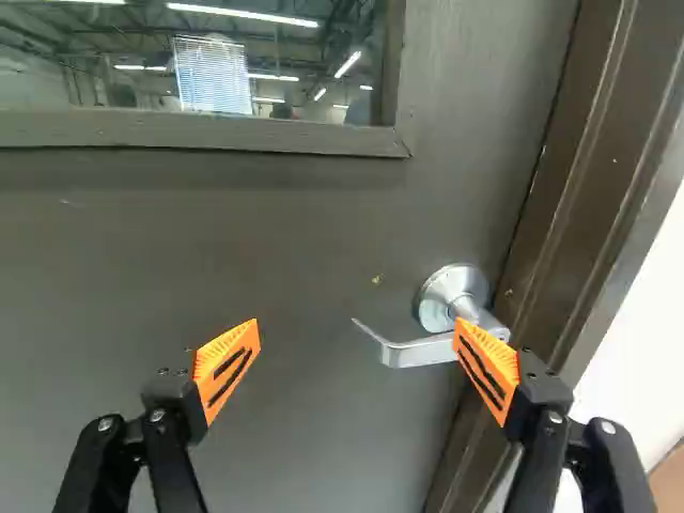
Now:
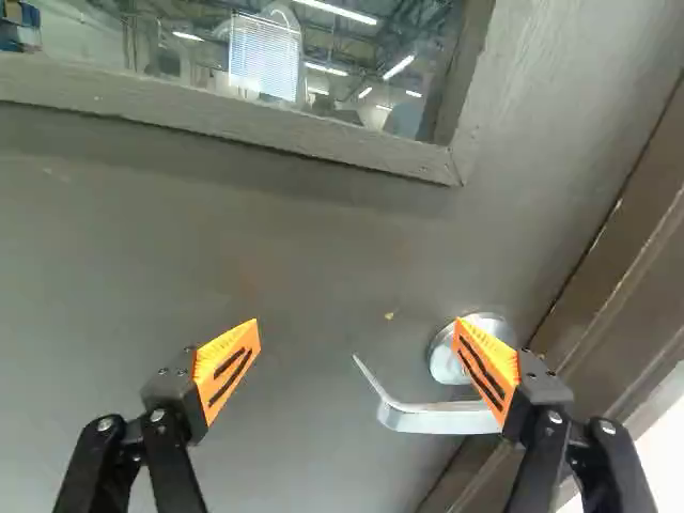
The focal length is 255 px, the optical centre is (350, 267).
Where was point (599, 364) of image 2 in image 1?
[554, 286]
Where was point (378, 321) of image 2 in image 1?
[367, 286]
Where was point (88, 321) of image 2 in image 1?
[113, 330]
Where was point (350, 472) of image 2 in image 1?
[370, 436]
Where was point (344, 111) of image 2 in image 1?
[303, 116]
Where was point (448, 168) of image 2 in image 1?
[397, 144]
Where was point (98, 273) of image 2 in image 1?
[117, 284]
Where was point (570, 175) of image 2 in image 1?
[498, 134]
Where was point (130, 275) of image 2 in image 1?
[146, 281]
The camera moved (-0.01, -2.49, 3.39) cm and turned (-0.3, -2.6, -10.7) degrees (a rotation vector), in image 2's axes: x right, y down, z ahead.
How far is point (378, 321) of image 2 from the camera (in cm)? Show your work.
Same point in image 1: (367, 286)
Lens distortion: small
With the camera's turn undone = (367, 286) rotated by (0.3, 2.6, 10.7) degrees = (375, 289)
Parallax in y = 289 - 321 = -32 px
Pixels from centre = 289 - 267 = 22 px
Depth = (focal length * move down - pixels from centre * move ahead) / parallax = (255 * (-2.49) - 22 * 3.39) / (-32) = (-634.95 - 74.58) / (-32) = -709.53 / (-32) = 22.2 cm
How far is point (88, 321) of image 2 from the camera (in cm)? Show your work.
Same point in image 1: (113, 330)
Lens distortion: small
With the camera's turn undone = (113, 330) rotated by (0.3, 2.6, 10.7) degrees = (127, 284)
Parallax in x = 127 - 88 = 39 px
Pixels from centre = 127 - 350 = -223 px
Depth = (focal length * move right - pixels from centre * move ahead) / parallax = (255 * (-0.01) - (-223) * 3.39) / 39 = (-2.55 - (-755.97)) / 39 = 753.42 / 39 = 19.3 cm
